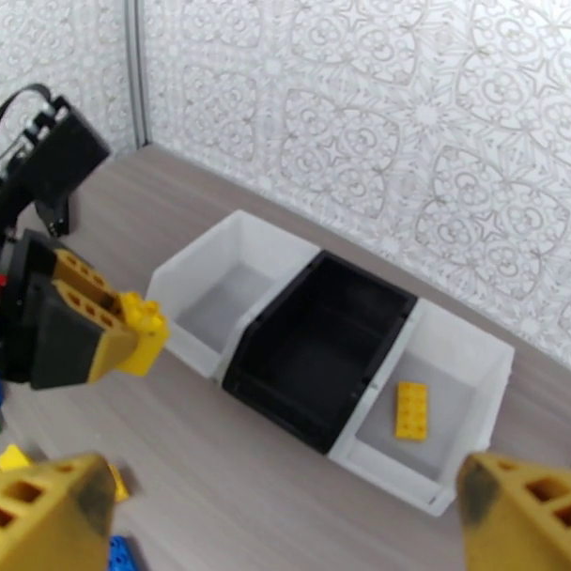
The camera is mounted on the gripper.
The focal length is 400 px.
For a two-finger grasp, how wide is the black bin?

117 millimeters

Which is closest to the camera between the yellow lego seen at (412,393) and the blue brick seen at (120,556)?

the blue brick

